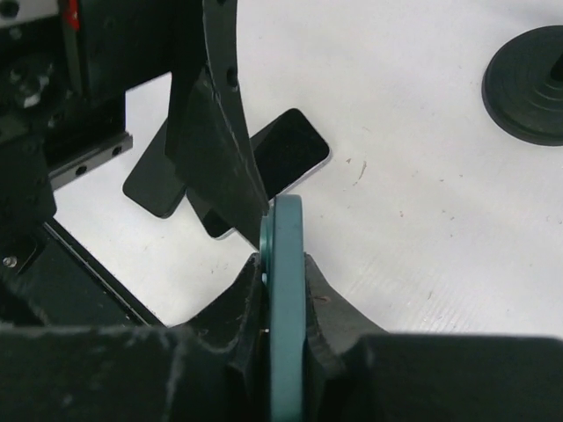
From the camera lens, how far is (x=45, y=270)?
0.423 meters

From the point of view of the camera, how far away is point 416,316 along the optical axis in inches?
12.31

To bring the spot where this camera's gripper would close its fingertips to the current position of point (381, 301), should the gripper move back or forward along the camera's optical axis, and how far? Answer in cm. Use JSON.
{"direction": "forward", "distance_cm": 17.4}

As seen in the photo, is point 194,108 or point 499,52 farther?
point 499,52

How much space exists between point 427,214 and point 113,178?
0.339m

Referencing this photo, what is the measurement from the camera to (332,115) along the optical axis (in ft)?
1.256

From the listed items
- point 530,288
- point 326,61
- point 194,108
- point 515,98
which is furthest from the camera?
point 326,61

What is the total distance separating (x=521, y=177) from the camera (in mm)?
321

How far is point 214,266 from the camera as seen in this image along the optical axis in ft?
1.219

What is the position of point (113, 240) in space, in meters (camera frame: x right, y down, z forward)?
(-0.182, 0.032, 0.411)

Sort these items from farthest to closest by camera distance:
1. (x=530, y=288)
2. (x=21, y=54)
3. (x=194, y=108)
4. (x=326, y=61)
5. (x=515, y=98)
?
1. (x=326, y=61)
2. (x=515, y=98)
3. (x=530, y=288)
4. (x=194, y=108)
5. (x=21, y=54)

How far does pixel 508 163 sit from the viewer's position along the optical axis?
326 mm

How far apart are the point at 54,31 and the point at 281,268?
11.3 centimetres

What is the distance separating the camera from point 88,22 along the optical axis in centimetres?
12.1

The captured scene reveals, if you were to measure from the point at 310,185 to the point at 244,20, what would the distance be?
0.225 m

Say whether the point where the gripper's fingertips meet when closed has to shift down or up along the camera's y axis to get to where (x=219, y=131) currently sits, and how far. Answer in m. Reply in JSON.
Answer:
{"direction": "up", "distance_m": 0.054}

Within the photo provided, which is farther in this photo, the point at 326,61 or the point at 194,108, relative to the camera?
the point at 326,61

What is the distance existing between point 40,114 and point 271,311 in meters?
0.122

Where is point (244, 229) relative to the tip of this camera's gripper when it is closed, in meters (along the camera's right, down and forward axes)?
(-0.020, -0.009, 0.045)

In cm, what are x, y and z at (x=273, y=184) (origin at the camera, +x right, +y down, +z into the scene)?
(-0.8, -2.6, 37.1)

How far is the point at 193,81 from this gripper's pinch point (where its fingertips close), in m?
0.084

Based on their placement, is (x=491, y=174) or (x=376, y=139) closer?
(x=491, y=174)

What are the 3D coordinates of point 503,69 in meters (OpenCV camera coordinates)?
(0.201, -0.128, 0.338)

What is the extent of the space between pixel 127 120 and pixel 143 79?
322 millimetres

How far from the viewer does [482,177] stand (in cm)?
32.9

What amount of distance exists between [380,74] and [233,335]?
0.364m

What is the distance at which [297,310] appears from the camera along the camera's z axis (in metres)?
0.082
